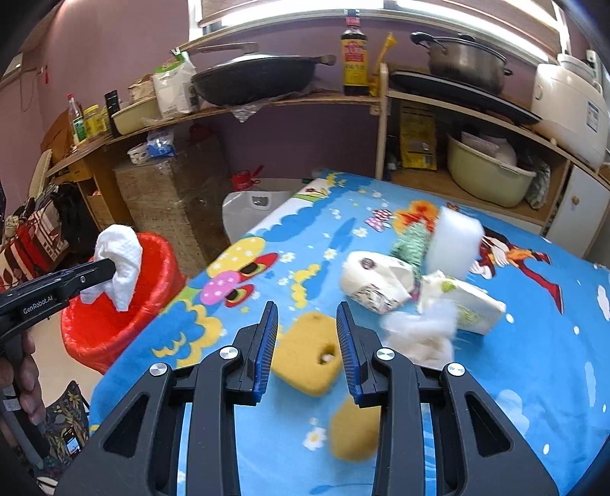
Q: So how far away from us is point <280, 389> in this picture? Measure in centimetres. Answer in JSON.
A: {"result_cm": 17.7}
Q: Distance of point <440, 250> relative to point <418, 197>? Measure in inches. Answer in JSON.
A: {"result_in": 8.7}
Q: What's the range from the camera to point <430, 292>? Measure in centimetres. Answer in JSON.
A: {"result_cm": 20.1}
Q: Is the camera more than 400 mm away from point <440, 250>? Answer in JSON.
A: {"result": false}
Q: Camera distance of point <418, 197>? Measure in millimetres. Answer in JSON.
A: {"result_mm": 407}
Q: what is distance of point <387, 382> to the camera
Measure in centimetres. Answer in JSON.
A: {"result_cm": 6.5}
